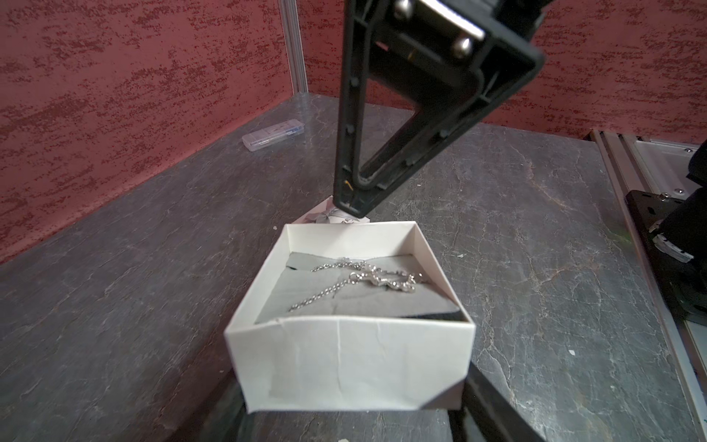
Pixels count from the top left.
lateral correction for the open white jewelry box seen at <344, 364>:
0.2cm left
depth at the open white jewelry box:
7.2cm
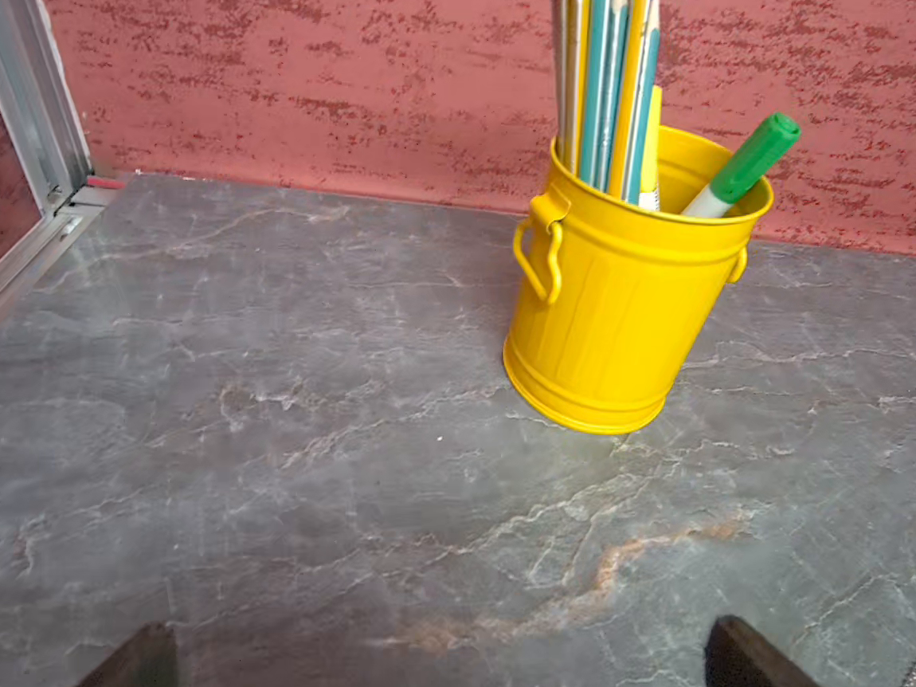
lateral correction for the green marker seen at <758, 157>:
13.0cm right
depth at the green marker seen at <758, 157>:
22.0cm
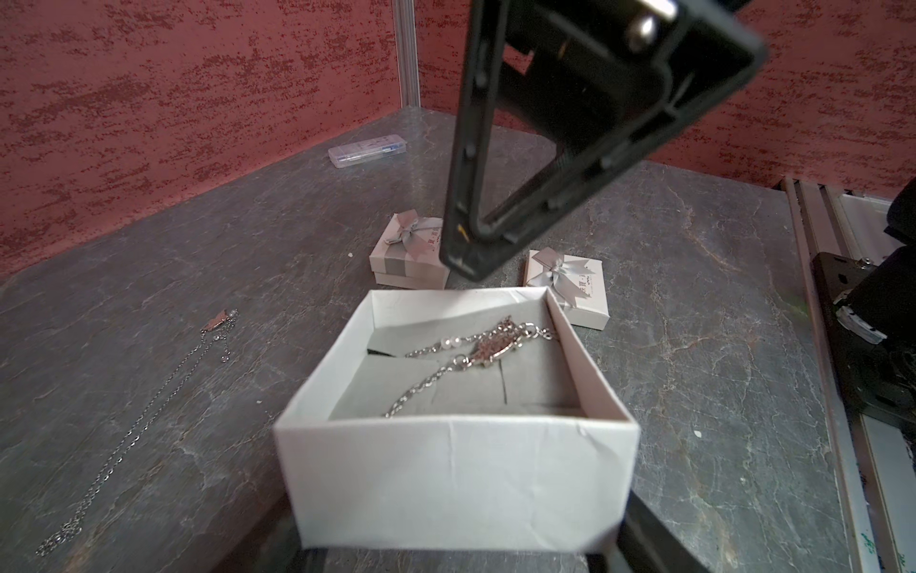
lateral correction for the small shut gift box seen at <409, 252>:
4.4cm left
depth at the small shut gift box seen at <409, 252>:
31.1cm
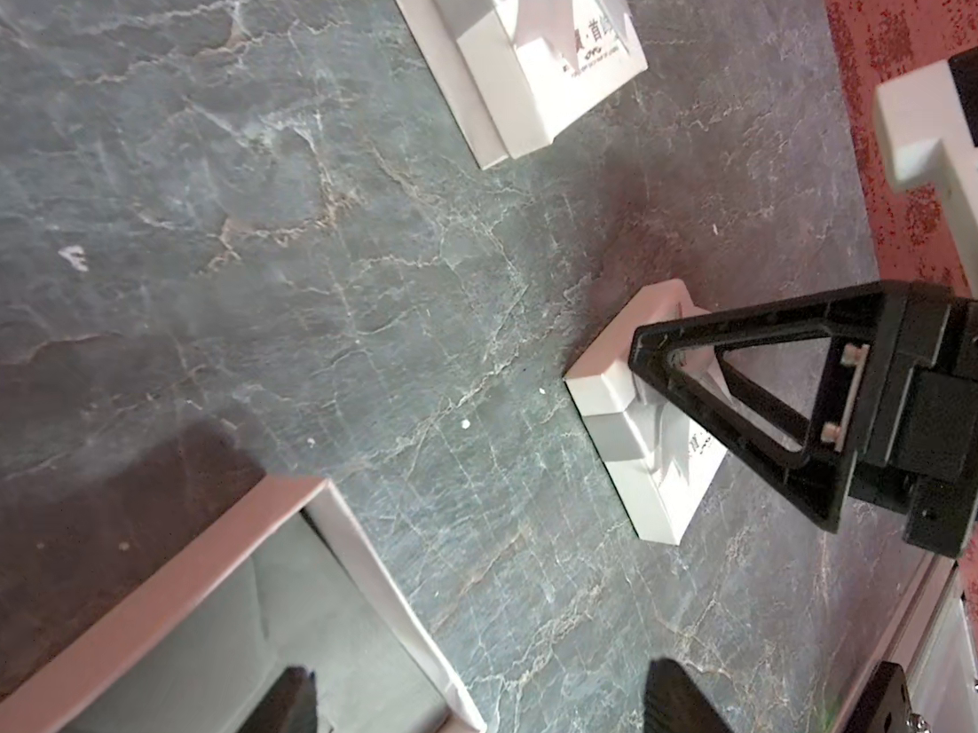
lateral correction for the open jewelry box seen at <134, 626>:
6.7cm left
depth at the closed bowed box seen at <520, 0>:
18.2cm
